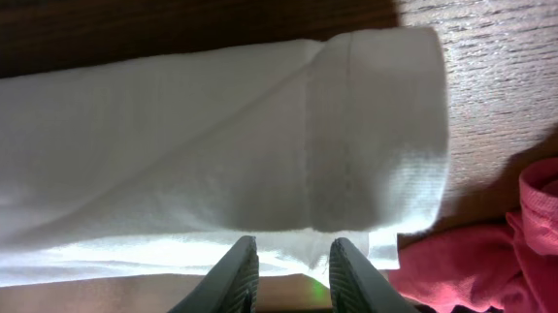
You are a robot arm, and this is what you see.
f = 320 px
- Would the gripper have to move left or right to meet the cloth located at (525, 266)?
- right
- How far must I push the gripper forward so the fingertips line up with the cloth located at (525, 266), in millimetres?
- 27 mm
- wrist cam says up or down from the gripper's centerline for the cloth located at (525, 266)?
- down
